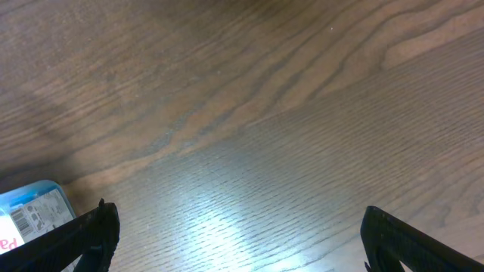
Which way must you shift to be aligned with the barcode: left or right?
left
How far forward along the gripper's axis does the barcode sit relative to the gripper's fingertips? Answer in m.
0.085
